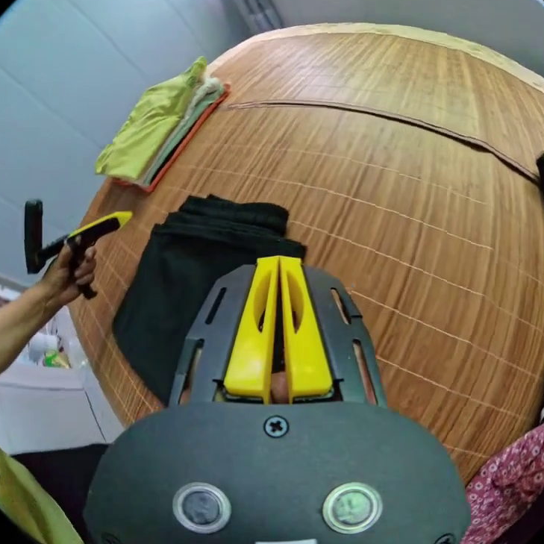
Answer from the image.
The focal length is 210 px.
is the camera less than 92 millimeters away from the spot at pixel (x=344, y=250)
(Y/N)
N
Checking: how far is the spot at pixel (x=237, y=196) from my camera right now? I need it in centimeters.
roughly 29.7 centimeters
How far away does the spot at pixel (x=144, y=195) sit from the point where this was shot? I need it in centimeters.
roughly 41.7 centimeters
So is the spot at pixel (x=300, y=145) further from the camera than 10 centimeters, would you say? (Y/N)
Y
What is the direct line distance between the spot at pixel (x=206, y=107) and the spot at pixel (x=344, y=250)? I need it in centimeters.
roughly 49.7 centimeters
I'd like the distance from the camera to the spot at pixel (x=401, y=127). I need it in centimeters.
roughly 22.7 centimeters
